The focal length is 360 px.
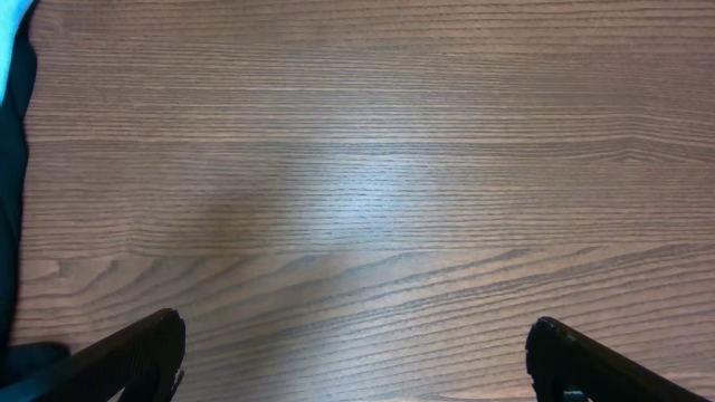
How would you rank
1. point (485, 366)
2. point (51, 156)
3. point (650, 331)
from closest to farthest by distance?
1. point (51, 156)
2. point (485, 366)
3. point (650, 331)

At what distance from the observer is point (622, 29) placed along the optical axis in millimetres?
346

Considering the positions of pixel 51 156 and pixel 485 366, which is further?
pixel 485 366

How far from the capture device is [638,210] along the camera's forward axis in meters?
0.34

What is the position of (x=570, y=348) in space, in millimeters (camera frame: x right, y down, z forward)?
(46, 32, 78)

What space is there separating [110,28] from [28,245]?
173 millimetres

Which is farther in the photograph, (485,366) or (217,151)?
(485,366)

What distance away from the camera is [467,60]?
0.32 metres

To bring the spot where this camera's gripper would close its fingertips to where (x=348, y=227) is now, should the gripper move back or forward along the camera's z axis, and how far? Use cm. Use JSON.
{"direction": "forward", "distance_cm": 20.2}

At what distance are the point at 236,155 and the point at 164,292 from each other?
0.12 metres

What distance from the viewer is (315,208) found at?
294 mm

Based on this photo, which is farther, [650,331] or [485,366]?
[650,331]

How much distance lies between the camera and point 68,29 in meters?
0.27

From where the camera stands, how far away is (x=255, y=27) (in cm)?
29.3

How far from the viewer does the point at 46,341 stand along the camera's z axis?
0.852 feet

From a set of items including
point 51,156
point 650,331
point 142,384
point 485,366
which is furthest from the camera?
point 650,331

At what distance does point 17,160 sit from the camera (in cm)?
25.8

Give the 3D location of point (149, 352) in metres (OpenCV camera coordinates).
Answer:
(-0.047, 0.033, 0.080)

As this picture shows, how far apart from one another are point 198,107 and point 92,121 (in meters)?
0.08

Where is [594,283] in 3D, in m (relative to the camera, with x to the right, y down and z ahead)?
(0.216, 0.074, 0.330)

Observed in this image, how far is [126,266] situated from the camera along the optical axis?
0.27 meters

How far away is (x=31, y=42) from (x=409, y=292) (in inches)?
13.64

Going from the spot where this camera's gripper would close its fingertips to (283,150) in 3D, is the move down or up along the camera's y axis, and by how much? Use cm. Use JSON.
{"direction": "up", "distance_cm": 7.5}

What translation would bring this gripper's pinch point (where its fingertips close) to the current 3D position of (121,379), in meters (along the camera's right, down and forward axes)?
(-0.046, 0.001, -0.024)

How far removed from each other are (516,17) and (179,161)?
31.9cm

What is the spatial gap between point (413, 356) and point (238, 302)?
5.89 inches

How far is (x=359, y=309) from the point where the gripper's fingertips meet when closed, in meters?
0.21
